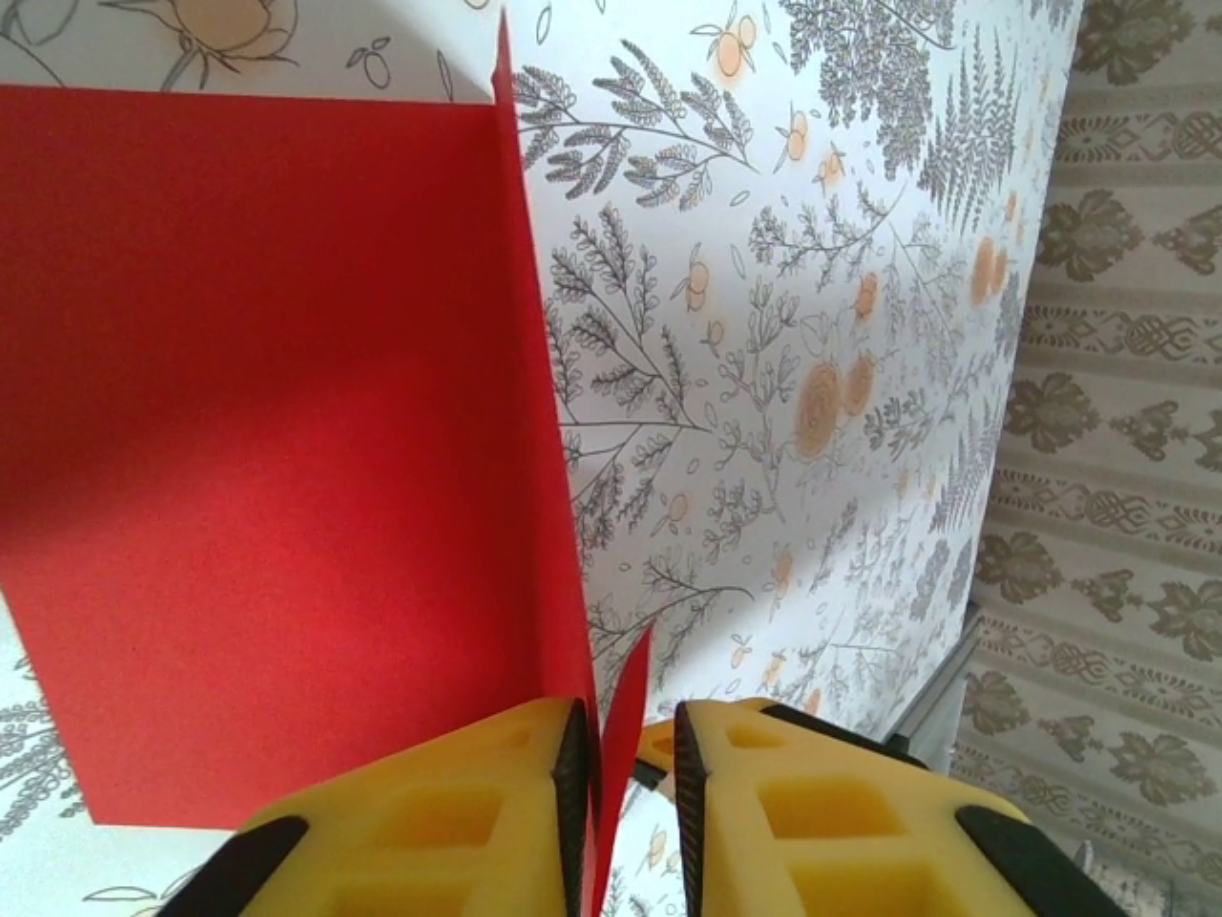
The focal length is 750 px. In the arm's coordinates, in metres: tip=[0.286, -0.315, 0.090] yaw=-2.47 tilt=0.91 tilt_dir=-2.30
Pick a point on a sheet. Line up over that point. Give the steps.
Sheet: at (787, 195)
Spot straight below the gripper: (345, 588)
Gap right in the picture ≈ 0.176 m
Gap up in the picture ≈ 0.067 m
Picture right, in the arm's axes = (cos(yaw), sin(yaw)) = (cos(-2.47), sin(-2.47)) = (-0.783, -0.622)
Picture up, in the arm's axes = (-sin(yaw), cos(yaw)) = (0.622, -0.783)
Move = gap right × picture right + gap up × picture up = 0.176 × (-0.783, -0.622) + 0.067 × (0.622, -0.783) = (-0.096, -0.162) m
Target = tip + move = (0.286, -0.315) + (-0.096, -0.162) = (0.190, -0.477) m
Distance to move = √((-0.096)² + (-0.162)²) = 0.188 m
Already lined up (within 0.02 m)? 0.188 ≥ 0.02, so no
